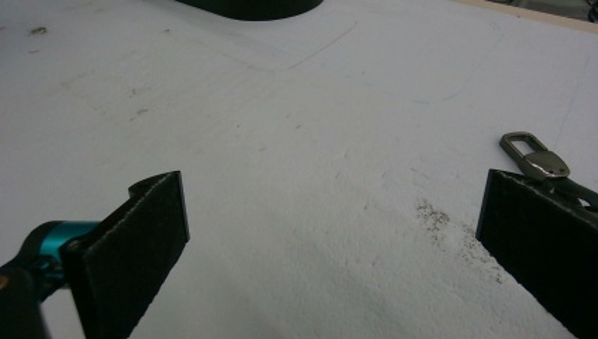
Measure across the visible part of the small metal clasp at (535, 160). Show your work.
Actual span ≈ 4.0 cm
Endpoints: (505, 135), (556, 177)
Span in pixels = √((556 - 505)² + (177 - 135)²) = 66 px
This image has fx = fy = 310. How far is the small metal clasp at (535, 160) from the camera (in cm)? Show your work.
Distance from the camera = focal length × actual span / span in pixels = 310 × 4.0 / 66 = 18.8 cm
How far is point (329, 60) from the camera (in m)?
0.281
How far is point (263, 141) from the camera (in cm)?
21.4
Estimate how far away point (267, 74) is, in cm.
27.0
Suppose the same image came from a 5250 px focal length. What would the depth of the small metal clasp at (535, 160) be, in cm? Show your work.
Distance from the camera = focal length × actual span / span in pixels = 5250 × 4.0 / 66 = 318.2 cm
